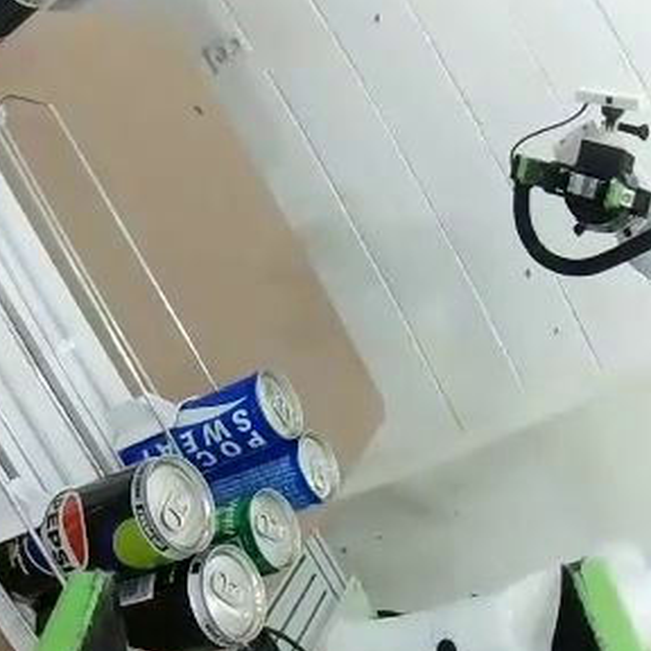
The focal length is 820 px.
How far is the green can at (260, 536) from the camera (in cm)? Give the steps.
Real size ≈ 4.7 cm
Opposite edges: (244, 499), (275, 572)
Size in pixels = √((275 − 244)² + (572 − 499)²) = 79 px
Depth = focal length × real size ÷ size in pixels = 820 × 4.7 ÷ 79 = 48.8 cm
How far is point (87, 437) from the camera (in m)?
0.582
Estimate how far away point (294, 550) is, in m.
0.488
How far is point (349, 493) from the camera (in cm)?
210.1
